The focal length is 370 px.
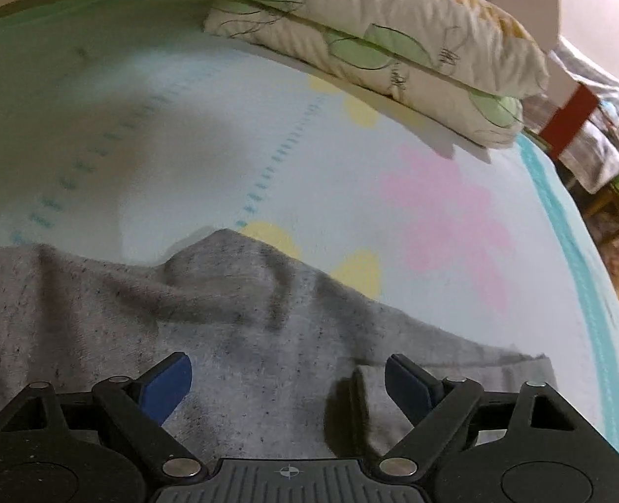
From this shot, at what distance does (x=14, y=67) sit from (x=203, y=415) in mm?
494

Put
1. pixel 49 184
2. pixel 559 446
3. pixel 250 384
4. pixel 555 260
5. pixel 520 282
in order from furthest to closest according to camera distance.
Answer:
pixel 555 260 → pixel 520 282 → pixel 49 184 → pixel 250 384 → pixel 559 446

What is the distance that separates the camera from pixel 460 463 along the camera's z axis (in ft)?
0.196

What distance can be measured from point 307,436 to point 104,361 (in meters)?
0.129

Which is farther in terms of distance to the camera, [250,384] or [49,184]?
[49,184]

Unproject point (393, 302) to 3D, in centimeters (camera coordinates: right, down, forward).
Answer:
(7.4, 4.4, 32.3)

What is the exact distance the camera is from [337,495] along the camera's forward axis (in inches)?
2.12

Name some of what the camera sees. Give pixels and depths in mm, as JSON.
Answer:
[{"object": "bed sheet", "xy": [243, 119], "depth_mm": 420}]

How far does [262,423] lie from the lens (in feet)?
0.668

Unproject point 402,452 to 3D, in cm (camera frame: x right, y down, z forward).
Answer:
(1.9, 4.0, 6.6)

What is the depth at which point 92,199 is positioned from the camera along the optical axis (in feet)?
0.856

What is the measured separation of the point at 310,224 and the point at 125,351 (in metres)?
0.206

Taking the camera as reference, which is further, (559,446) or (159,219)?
(159,219)

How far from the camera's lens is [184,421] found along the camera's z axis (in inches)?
7.15

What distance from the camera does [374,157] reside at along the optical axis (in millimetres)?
487

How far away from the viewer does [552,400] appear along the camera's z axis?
7.9 centimetres

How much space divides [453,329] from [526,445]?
29.1 cm

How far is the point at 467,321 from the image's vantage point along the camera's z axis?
0.353 meters
